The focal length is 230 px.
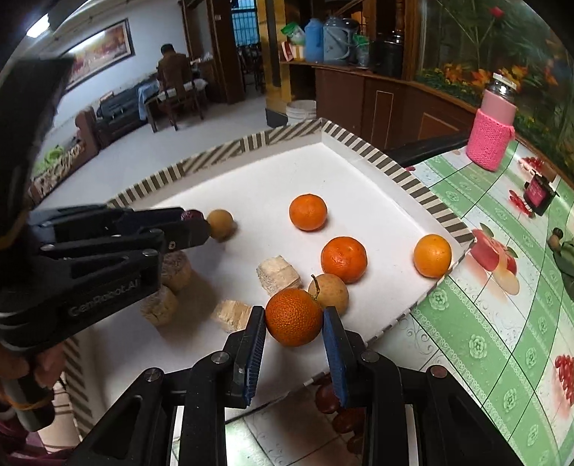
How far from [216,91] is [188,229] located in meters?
3.778

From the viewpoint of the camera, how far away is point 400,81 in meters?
0.958

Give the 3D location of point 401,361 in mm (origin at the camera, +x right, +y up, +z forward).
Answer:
(79, -86, 124)

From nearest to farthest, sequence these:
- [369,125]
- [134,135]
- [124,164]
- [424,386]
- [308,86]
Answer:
[424,386]
[369,125]
[308,86]
[124,164]
[134,135]

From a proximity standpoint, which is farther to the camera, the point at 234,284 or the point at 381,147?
the point at 381,147

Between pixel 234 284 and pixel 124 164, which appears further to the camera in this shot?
pixel 124 164

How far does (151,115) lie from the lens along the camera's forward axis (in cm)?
256.3

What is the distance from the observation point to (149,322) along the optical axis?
0.465 ft

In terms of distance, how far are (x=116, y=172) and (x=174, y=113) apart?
1.135 m

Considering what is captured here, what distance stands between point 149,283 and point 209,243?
10.4cm

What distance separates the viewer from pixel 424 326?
0.139 metres

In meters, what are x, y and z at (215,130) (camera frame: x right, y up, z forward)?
(-0.798, 1.170, 2.325)

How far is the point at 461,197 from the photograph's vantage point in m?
0.239

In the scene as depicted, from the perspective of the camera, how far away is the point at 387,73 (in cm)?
97.9

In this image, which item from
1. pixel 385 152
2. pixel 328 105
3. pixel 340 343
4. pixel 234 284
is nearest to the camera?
pixel 340 343

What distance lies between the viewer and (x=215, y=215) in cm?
18.0

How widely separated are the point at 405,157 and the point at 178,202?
297mm

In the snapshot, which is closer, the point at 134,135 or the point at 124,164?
the point at 124,164

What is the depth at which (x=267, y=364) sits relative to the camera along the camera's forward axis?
0.124 meters

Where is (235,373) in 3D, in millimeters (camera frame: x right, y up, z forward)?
(-18, -48, 67)

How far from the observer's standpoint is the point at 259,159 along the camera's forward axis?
0.849ft

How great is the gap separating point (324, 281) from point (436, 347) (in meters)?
0.102

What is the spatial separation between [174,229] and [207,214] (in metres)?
0.089
